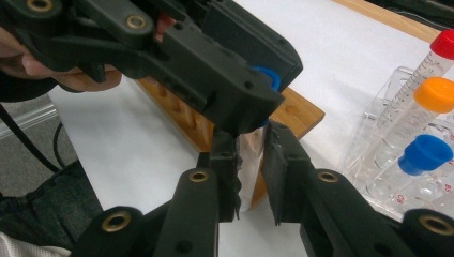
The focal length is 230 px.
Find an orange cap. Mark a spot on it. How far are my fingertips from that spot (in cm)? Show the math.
Where the fingertips would meet: pixel (245, 141), depth ≈ 11.2 cm
Orange cap: pixel (434, 93), depth ≈ 13.3 cm
Ahead = object depth - fingertip depth = 13.3 - 11.2 = 2.1 cm
Right of the fingertips ≈ 11.1 cm
Down from the fingertips ≈ -2.6 cm
Straight-line distance = √(ahead² + right² + down²) = √(2.1² + 11.1² + (-2.6)²) = 11.6 cm
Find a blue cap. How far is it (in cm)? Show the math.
Position in the image: (427, 152)
Edges: (415, 140), (433, 170)
Apparent size = √((433 - 415)² + (170 - 140)²) = 35 px
True size ≈ 1.7 cm
Depth = focal length · true size / apparent size = 230 · 1.7 / 35 = 11.2 cm
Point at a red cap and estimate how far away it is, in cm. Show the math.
Position in the image: (441, 45)
Edges: (442, 32), (442, 56)
Apparent size = 56 - 32 = 24 px
True size ≈ 1.6 cm
Depth = focal length · true size / apparent size = 230 · 1.6 / 24 = 15.3 cm
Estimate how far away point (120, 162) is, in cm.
24.3
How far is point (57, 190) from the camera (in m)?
0.288
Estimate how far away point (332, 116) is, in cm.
27.8
